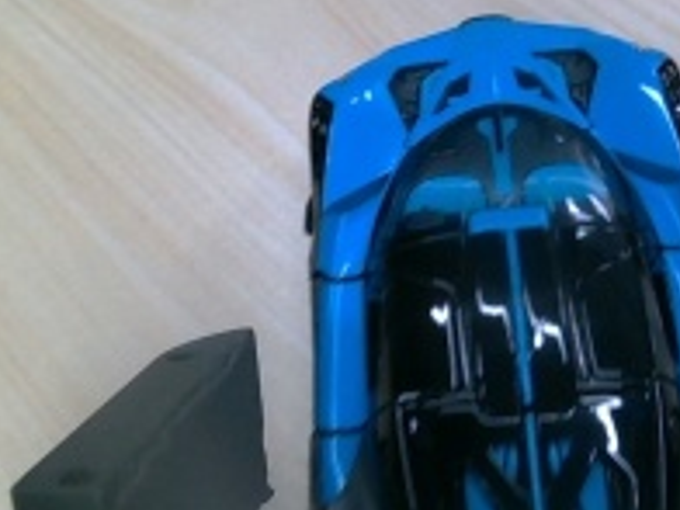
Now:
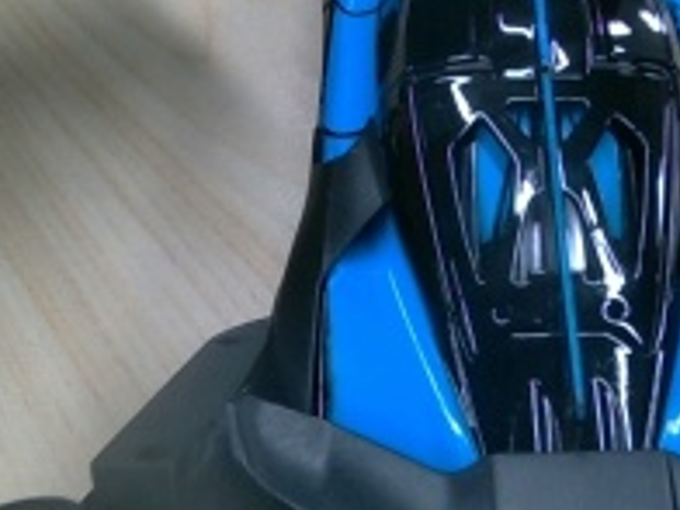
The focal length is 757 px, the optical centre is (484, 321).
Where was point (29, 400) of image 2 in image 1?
[3, 166]
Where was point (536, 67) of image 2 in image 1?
moved
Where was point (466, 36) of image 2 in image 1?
moved
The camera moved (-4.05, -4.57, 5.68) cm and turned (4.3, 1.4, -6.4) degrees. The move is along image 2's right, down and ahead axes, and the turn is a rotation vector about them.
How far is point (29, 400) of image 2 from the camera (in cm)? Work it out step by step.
Same point in image 1: (3, 166)
Lens distortion: small
With the camera's turn undone = (3, 166) rotated by (-4.3, -1.4, 6.4) degrees = (1, 169)
Shift in y = 169 − 400 = -231 px
Pixels from centre = 169 − 321 = -152 px
Depth = (focal length × move down − pixels from centre × move ahead) / shift = (757 × (-4.57) − (-152) × 5.68) / (-231) = (-3459.49 − (-863.36)) / (-231) = -2596.13 / (-231) = 11.2 cm
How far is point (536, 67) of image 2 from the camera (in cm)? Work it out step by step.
Same point in image 1: it moved, so can't triangulate
Estimated depth ≈ 8.2 cm
